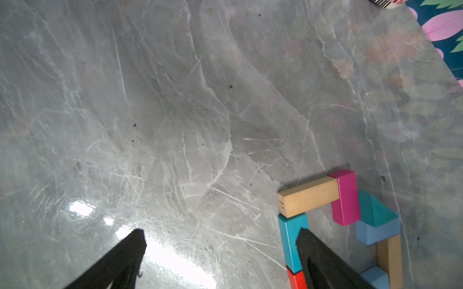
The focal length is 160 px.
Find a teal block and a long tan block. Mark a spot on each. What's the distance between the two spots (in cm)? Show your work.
Teal block: pixel (377, 214), depth ~ 19.5 cm
Long tan block: pixel (317, 193), depth ~ 19.2 cm
Gap across the image ~ 7.8 cm
Depth gap = 19.5 - 19.2 = 0.3 cm
Straight-line distance = sqrt(gap across the image**2 + depth gap**2) = sqrt(7.8**2 + 0.3**2) = 7.8 cm
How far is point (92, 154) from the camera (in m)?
0.15
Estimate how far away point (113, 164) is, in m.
0.15
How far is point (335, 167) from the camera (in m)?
0.21
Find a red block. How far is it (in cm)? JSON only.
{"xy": [296, 278], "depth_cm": 19.1}
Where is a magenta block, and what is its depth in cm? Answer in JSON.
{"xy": [346, 206], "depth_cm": 20.2}
